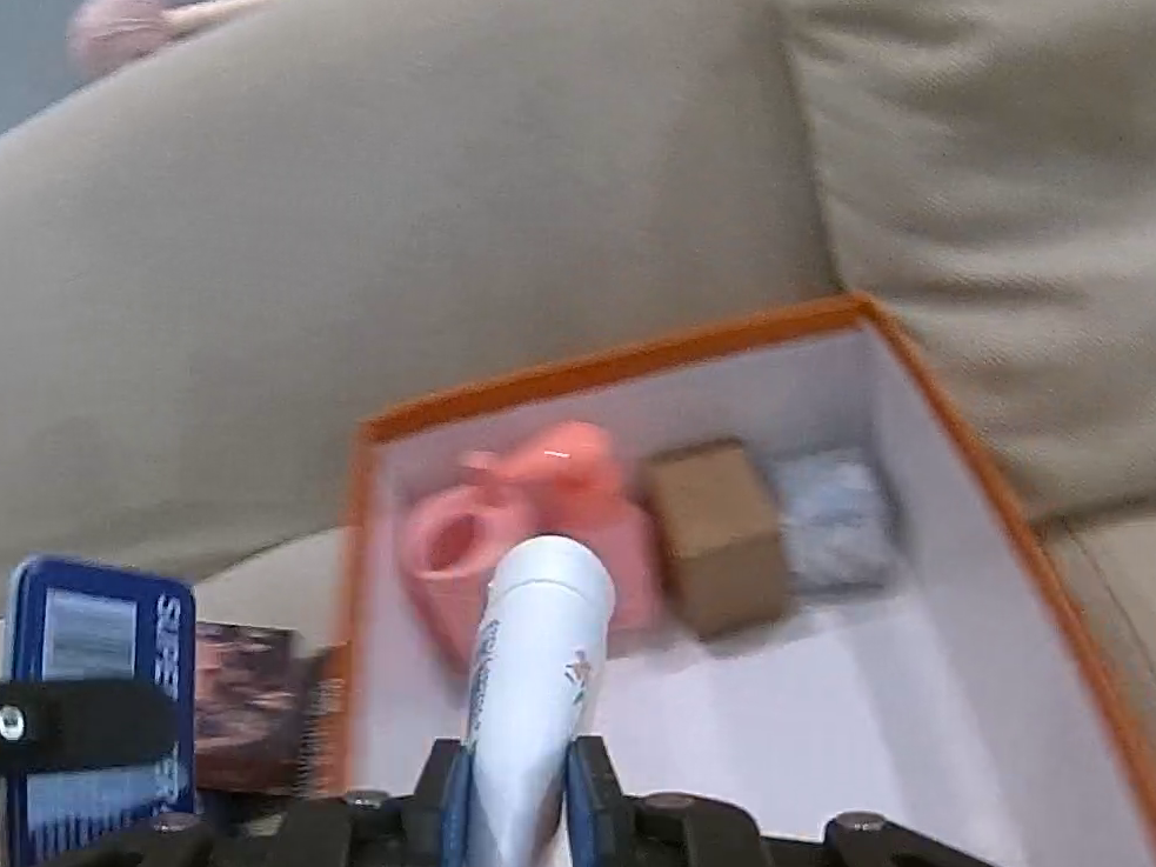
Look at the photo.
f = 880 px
Edge to edge, the brown cardboard box seen at x=721, y=540 spans 50 millimeters.
The longest visible dimension of the brown cardboard box seen at x=721, y=540 is 83 millimeters.
Measured point to point, the brown cardboard box seen at x=721, y=540 and the orange box seen at x=956, y=705 are 123 millimeters apart.
Relative to the camera, the orange box seen at x=956, y=705 sits at a depth of 337 millimeters.
